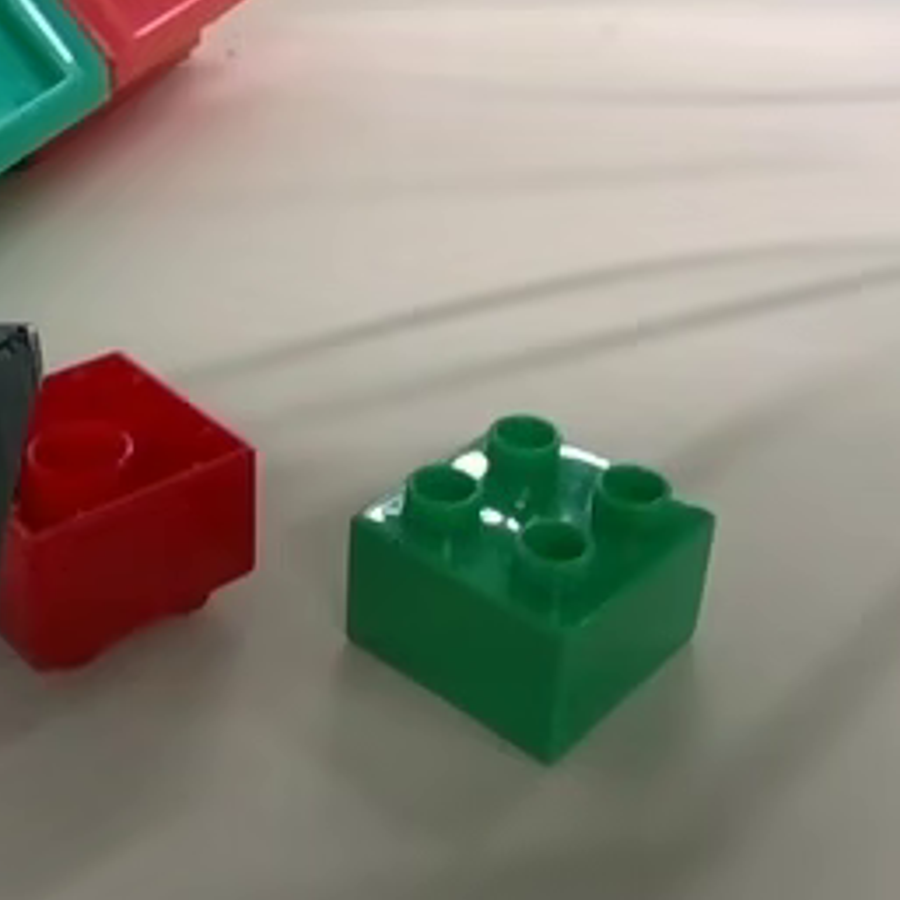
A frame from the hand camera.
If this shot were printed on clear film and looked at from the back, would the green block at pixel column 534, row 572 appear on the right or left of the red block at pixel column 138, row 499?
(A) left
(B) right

A

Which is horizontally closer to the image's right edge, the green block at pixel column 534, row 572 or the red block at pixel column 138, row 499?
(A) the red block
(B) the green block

B

